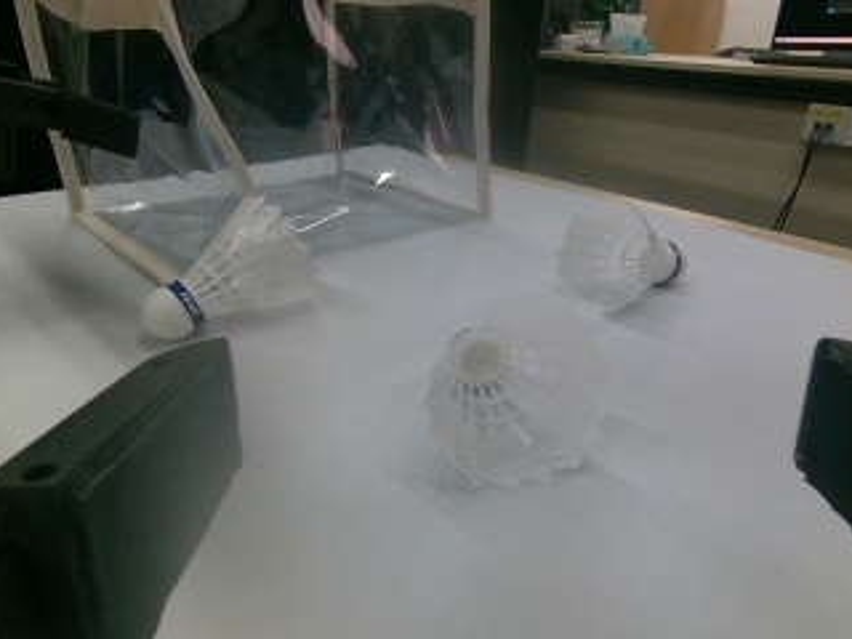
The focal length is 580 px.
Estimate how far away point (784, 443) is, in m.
0.222
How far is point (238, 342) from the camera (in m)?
0.283
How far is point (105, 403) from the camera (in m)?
0.067
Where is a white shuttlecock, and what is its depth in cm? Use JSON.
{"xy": [248, 278], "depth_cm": 30.0}
